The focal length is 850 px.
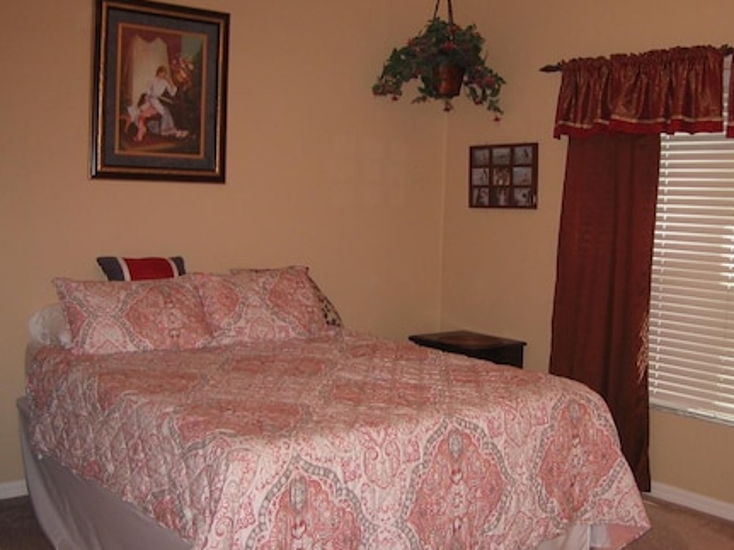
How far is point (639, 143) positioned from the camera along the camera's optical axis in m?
3.86

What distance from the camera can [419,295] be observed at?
16.5ft

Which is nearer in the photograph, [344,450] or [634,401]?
[344,450]

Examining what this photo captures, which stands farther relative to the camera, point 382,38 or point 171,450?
point 382,38

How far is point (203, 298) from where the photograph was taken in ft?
12.3

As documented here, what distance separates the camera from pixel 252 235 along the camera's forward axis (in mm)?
4387

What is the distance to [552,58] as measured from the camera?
14.3ft

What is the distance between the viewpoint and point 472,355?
4351 millimetres

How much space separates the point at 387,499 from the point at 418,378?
2.39 ft

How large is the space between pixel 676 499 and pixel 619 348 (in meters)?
0.74

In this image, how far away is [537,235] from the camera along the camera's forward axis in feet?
14.8

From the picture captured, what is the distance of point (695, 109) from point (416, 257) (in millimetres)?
1890

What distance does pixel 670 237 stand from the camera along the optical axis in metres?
3.88

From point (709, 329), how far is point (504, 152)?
1488mm

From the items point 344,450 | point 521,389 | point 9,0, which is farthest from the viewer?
point 9,0

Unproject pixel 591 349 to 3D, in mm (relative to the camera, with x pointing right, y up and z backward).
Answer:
(1096, -365, -4102)

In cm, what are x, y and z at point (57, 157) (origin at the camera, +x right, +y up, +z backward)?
(-135, 51, -383)

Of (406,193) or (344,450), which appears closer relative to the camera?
(344,450)

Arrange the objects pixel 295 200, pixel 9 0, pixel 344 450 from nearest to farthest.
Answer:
pixel 344 450 → pixel 9 0 → pixel 295 200

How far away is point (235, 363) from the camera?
10.8ft

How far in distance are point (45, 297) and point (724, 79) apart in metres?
3.11

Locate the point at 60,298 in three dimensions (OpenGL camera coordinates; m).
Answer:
(-1.23, -0.10, -3.54)

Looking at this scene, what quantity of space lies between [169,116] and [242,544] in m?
2.50
